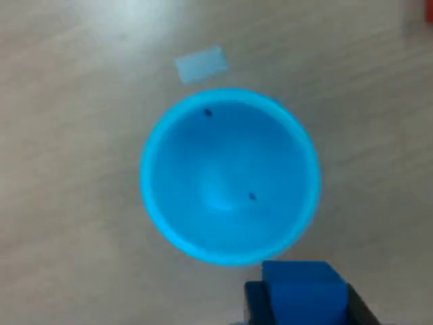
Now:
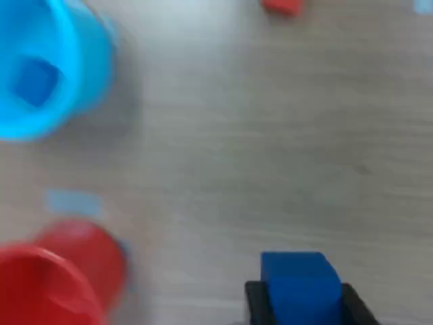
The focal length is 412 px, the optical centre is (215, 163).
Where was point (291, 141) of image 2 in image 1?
out of view
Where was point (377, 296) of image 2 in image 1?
out of view
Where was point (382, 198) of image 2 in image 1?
out of view
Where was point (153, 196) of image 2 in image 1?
[373, 248]
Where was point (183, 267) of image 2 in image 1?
[426, 303]
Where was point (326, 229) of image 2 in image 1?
out of view
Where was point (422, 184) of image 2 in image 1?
out of view
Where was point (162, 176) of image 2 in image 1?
[377, 225]
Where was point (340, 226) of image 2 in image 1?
out of view
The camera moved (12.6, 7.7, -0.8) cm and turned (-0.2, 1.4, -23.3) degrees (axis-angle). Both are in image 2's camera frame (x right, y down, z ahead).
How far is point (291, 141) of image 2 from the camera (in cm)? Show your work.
Match in image 1: out of view, so can't triangulate
Estimated depth: about 30.1 cm
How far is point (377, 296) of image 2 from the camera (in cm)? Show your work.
Match in image 1: out of view, so can't triangulate
Estimated depth: about 31.9 cm
